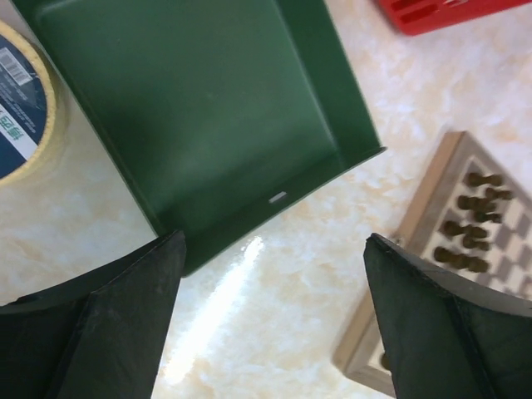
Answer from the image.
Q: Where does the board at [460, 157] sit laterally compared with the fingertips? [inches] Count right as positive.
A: +8.1
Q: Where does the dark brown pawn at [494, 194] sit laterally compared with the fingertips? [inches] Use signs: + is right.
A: +10.0
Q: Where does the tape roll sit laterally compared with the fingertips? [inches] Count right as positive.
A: -5.5
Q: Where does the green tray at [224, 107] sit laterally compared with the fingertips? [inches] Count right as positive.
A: -1.6
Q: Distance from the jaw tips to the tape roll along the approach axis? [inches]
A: 3.1
